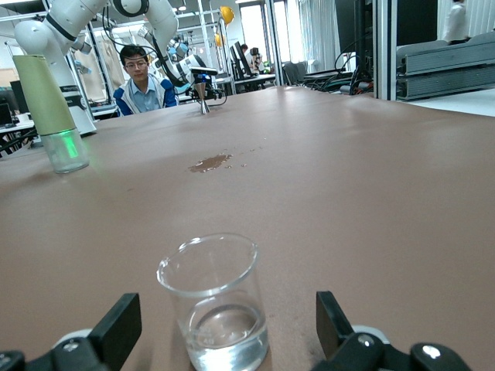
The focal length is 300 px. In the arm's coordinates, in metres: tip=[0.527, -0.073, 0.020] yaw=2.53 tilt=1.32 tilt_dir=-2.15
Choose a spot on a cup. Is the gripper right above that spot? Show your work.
Cup: pixel (209, 276)
Where the gripper would land: (230, 297)
Error right in the picture ≈ -0.013 m
Error up in the picture ≈ 0.017 m
Picture right, in the arm's axes = (cos(yaw), sin(yaw)) = (cos(2.53), sin(2.53)) = (-0.819, 0.574)
Picture up, in the arm's axes = (-sin(yaw), cos(yaw)) = (-0.574, -0.819)
Move = error right × picture right + error up × picture up = -0.013 × (-0.819, 0.574) + 0.017 × (-0.574, -0.819) = (0.001, -0.021) m
Goal = tip + move = (0.527, -0.073) + (0.001, -0.021) = (0.528, -0.094) m
Length of the move = √(0.001² + (-0.021)²) = 0.021 m
Lined up (within 0.02 m)? 0.021 ≥ 0.02, so no
